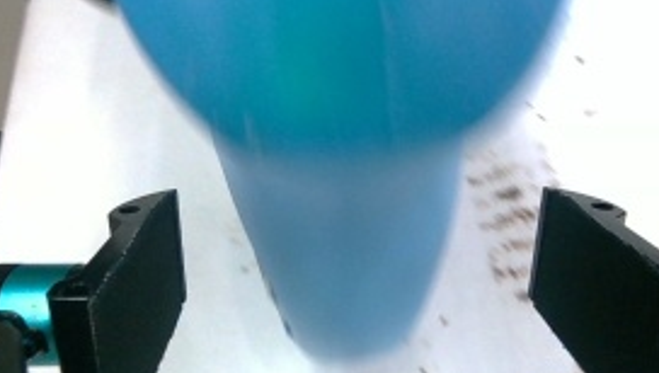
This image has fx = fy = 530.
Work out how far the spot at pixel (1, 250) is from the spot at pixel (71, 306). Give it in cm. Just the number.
20.4
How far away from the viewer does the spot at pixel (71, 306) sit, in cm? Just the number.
6.1
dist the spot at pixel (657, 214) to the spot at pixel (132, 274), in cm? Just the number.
22.9
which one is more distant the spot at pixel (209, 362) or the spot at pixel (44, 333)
spot at pixel (209, 362)
